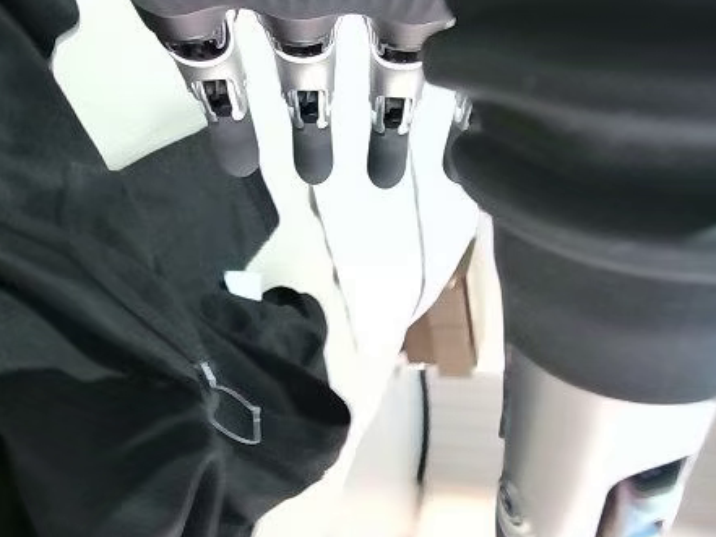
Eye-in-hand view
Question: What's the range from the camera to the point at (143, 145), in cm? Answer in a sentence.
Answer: The point at (143, 145) is at a depth of 31.7 cm.

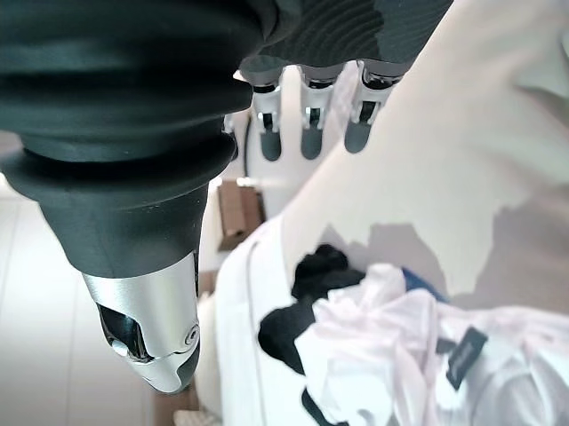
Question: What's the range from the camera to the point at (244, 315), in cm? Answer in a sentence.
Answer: The point at (244, 315) is at a depth of 91.7 cm.

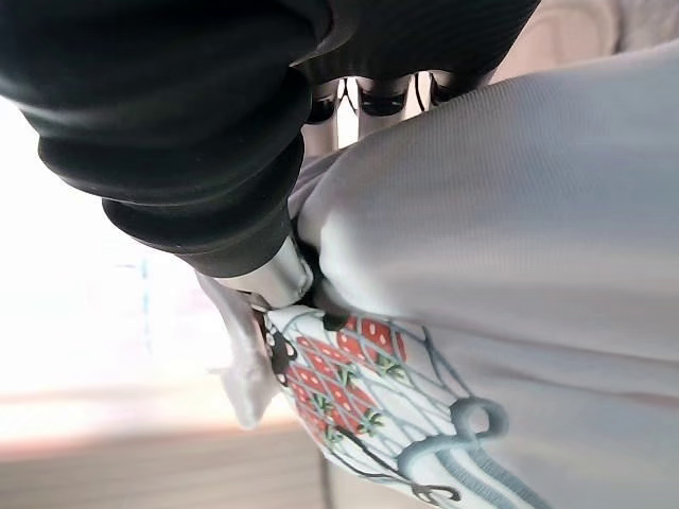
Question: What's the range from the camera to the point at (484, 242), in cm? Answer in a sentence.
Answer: The point at (484, 242) is at a depth of 7.6 cm.

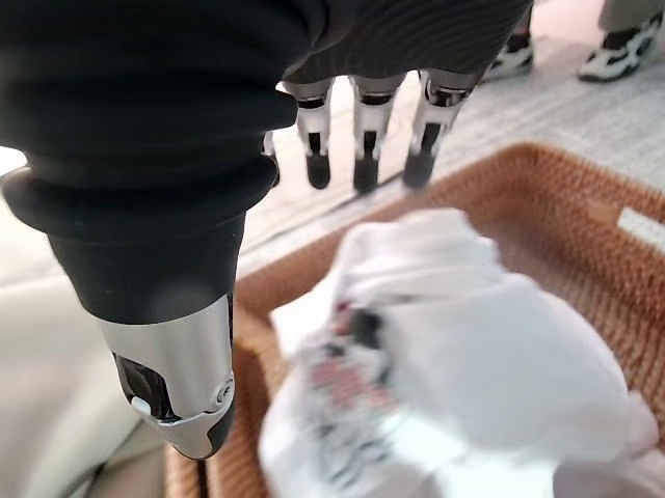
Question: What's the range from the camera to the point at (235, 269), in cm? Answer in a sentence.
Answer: The point at (235, 269) is at a depth of 7.7 cm.

